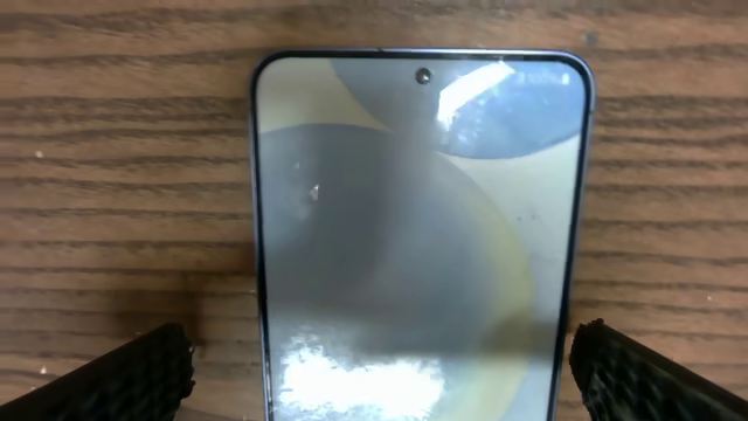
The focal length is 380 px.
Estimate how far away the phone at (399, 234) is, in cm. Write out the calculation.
Real size ≈ 7.5 cm
Edges: (255, 234), (575, 234)
Size in pixels = 575 - 255 = 320 px
Depth = focal length · real size / size in pixels = 380 · 7.5 / 320 = 8.9 cm
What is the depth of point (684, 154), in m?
0.09
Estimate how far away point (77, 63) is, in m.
0.09
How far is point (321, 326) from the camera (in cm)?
9.3
